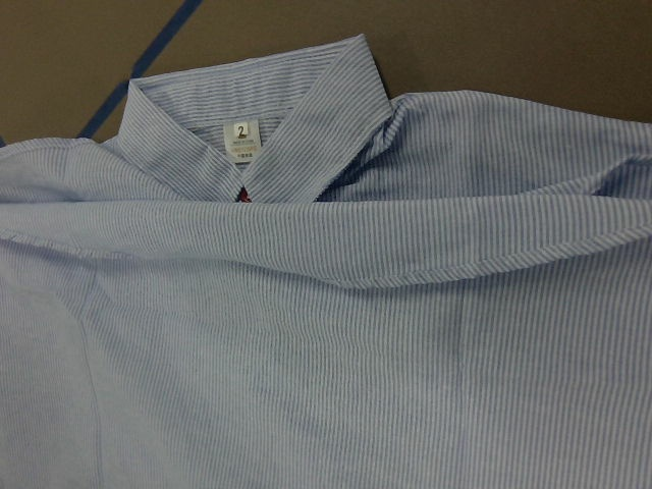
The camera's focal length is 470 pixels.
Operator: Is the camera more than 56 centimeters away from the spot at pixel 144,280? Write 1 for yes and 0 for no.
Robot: 0
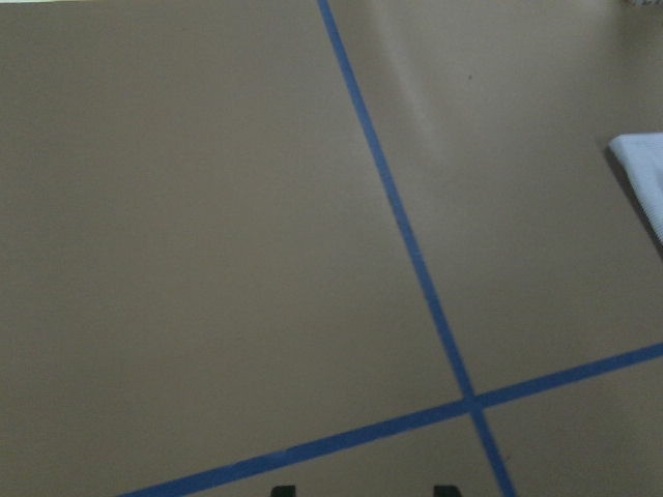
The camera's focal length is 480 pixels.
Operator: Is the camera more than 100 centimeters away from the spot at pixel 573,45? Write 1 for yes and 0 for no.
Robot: 0
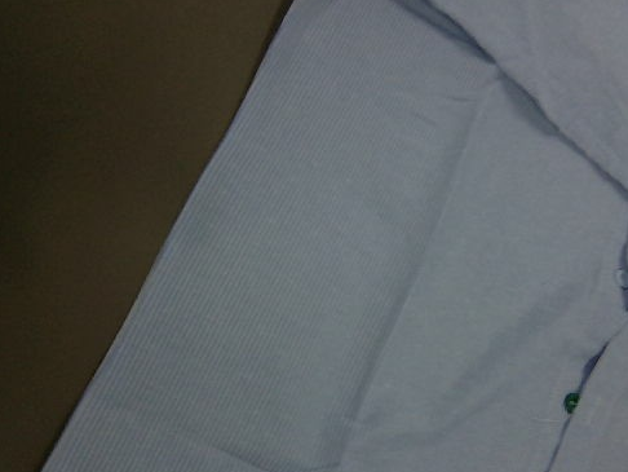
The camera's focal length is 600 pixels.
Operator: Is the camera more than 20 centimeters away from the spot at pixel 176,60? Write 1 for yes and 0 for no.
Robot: 1
